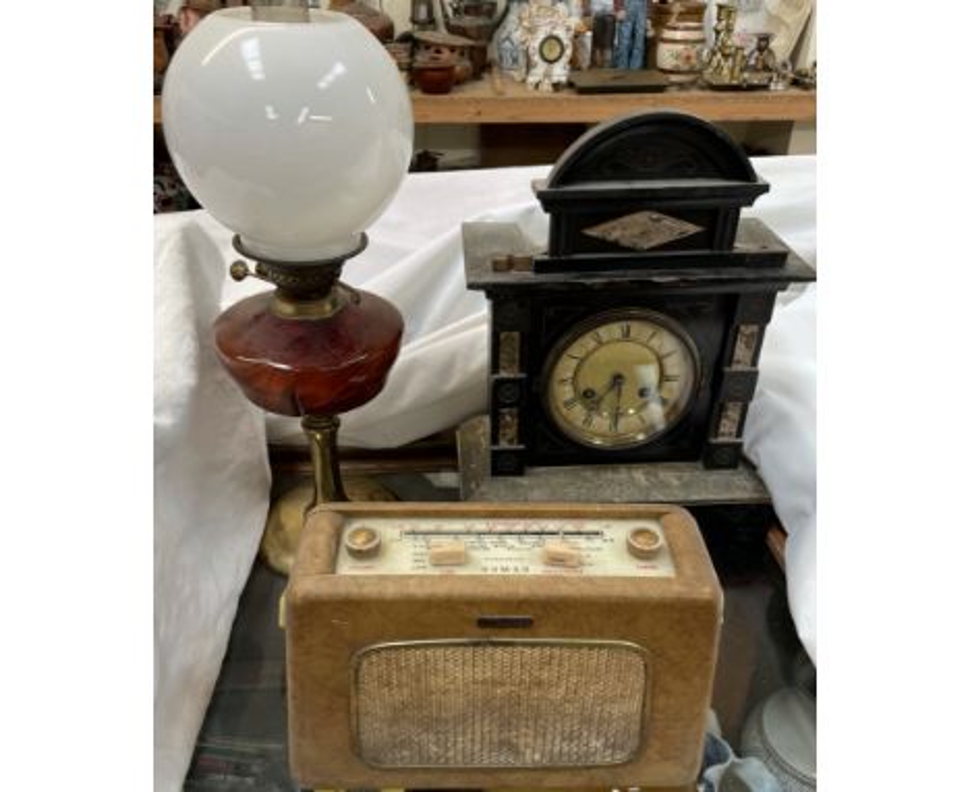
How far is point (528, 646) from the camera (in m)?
0.731
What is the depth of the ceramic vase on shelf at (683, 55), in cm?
216.2
